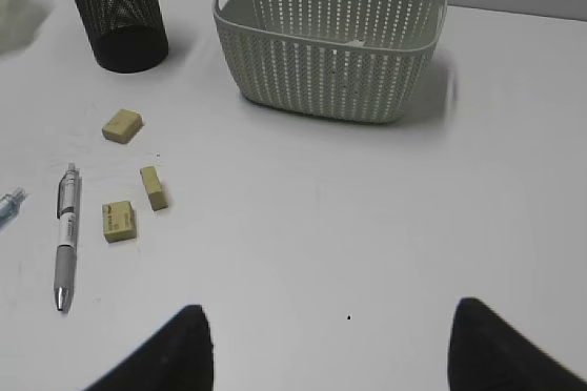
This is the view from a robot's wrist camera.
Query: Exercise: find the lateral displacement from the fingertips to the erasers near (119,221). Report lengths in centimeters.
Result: 16.3cm to the left
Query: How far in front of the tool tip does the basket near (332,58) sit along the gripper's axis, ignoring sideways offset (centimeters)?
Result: approx. 36.4cm
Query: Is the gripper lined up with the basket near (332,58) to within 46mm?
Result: yep
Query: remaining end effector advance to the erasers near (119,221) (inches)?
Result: approx. 10.9in
